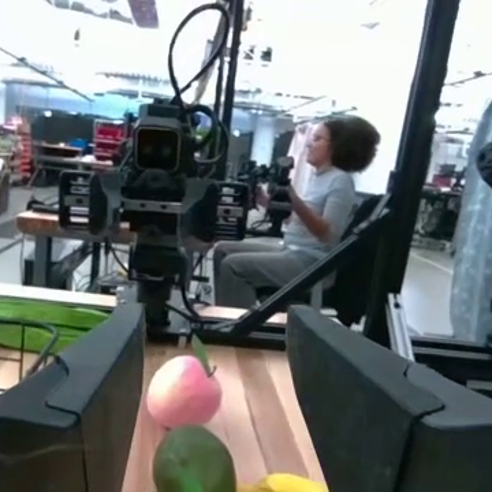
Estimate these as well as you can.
[request] How far in front of the end effector tip, along its axis, is the fruit near (194, 466)?
[reply] ~171 mm
[request] Where do I need to move, side to side and up and down, to be pointing at the fruit near (194, 466)?
[reply] 2 mm to the left; 224 mm down
